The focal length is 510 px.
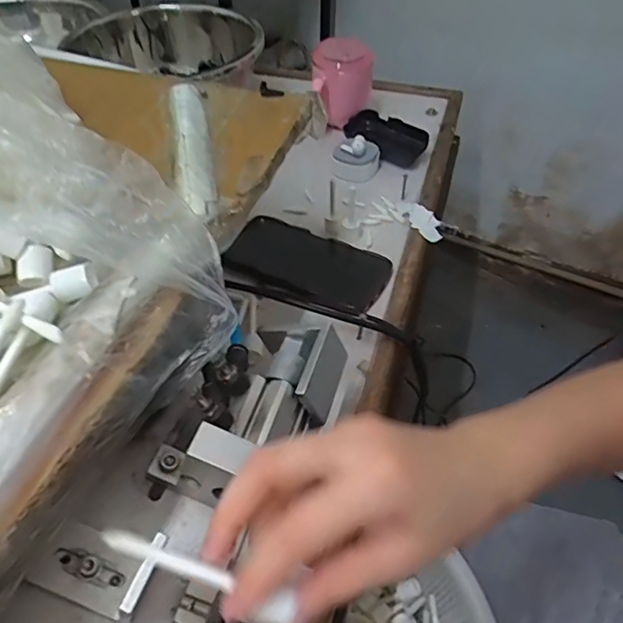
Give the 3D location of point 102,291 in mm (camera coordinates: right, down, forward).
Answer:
(-113, -11, 278)

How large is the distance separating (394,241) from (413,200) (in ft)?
0.273

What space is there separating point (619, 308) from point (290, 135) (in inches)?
51.72

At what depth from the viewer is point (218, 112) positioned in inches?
16.70

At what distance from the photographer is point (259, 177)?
370 mm

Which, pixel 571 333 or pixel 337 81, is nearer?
pixel 337 81

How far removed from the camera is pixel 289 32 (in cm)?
140.6

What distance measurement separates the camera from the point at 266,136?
39.7 cm

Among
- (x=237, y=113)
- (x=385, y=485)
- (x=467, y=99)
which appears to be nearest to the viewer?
(x=385, y=485)

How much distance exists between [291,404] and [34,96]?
280mm

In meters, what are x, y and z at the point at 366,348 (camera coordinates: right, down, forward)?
(0.049, 0.033, 0.454)

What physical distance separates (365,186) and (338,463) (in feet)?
1.516

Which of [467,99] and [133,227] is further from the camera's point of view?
[467,99]

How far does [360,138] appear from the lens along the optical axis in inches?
24.32

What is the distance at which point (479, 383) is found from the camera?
134.8 centimetres

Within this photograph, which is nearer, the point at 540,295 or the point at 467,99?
the point at 467,99

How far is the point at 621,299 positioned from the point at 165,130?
1365 millimetres

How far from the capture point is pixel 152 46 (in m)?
0.706

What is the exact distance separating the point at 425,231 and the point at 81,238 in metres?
0.385

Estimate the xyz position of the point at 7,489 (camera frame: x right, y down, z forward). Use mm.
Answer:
(-123, 72, 207)

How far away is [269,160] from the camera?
0.382m

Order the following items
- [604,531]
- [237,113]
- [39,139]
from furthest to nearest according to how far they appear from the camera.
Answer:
[604,531]
[237,113]
[39,139]

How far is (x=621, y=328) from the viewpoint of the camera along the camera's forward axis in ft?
4.624
